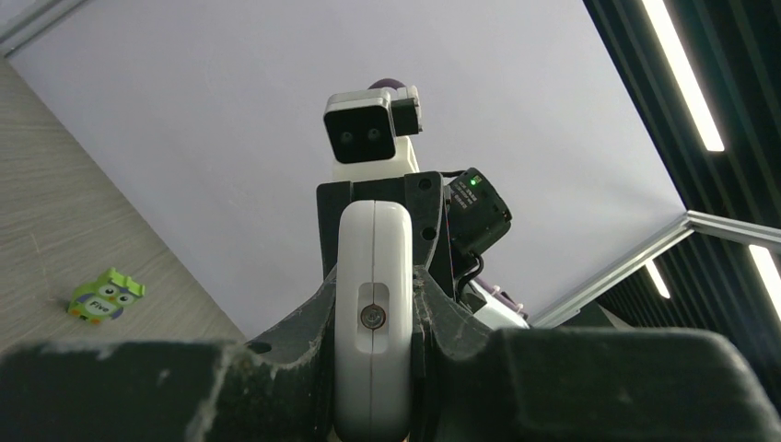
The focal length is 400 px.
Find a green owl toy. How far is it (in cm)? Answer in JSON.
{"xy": [101, 299], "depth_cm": 46.5}
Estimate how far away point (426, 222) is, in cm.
22.6
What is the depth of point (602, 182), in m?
0.853
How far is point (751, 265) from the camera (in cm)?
259.9
